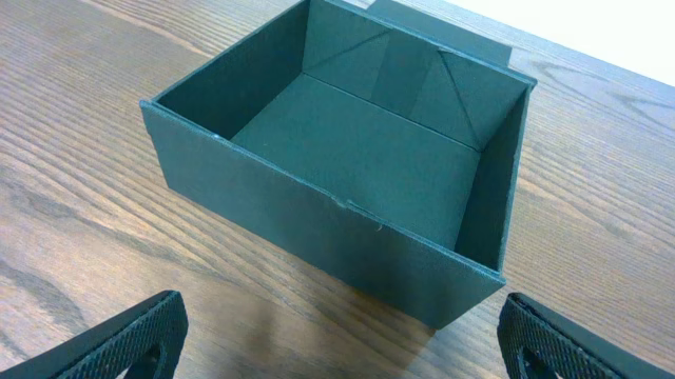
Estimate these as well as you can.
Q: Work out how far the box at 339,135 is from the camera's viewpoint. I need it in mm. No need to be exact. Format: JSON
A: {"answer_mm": 302}
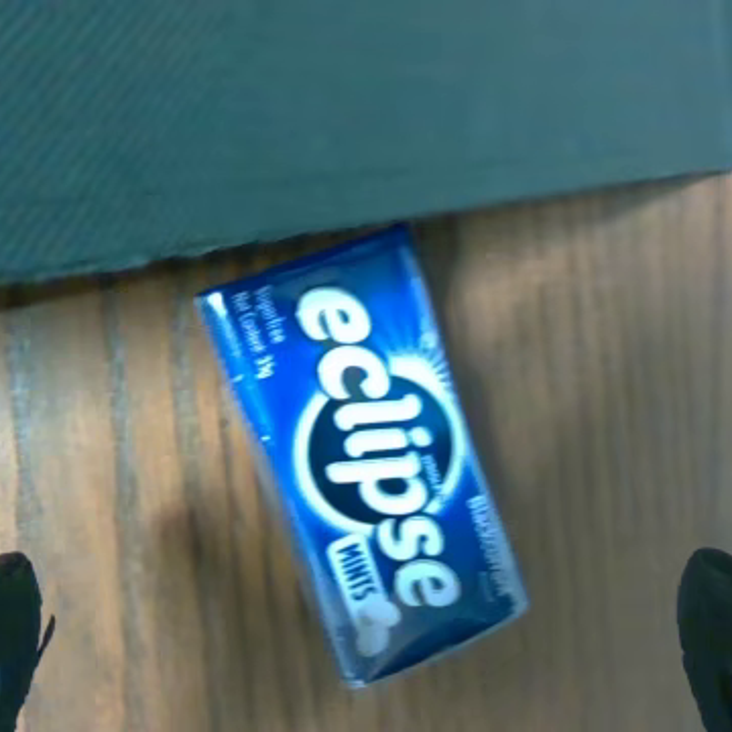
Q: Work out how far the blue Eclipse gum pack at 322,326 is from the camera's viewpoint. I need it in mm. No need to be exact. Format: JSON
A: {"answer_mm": 111}
